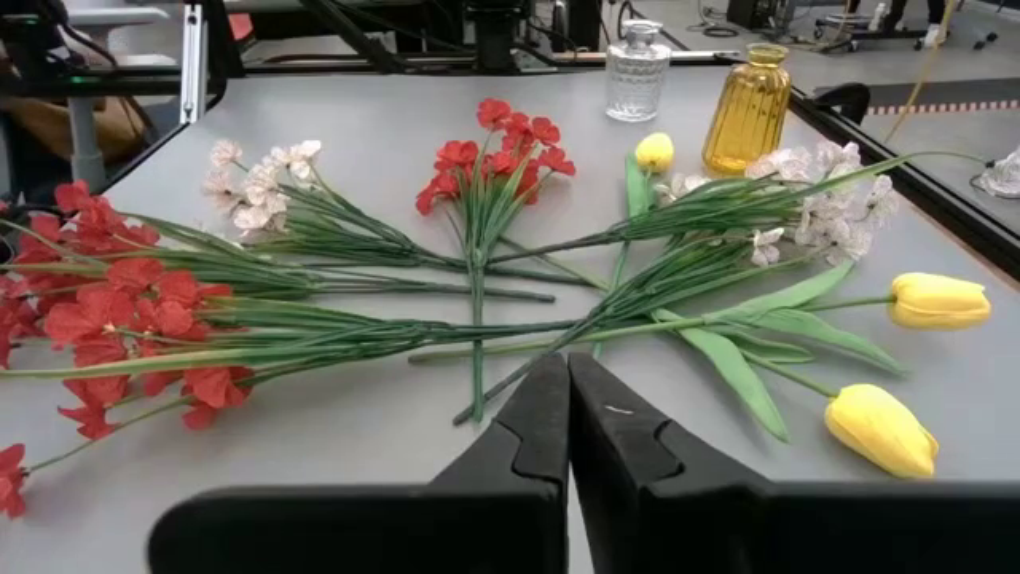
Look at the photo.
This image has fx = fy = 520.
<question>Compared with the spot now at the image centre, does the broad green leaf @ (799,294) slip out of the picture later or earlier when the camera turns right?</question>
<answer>Later</answer>
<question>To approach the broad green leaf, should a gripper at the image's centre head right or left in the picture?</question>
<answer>Right</answer>
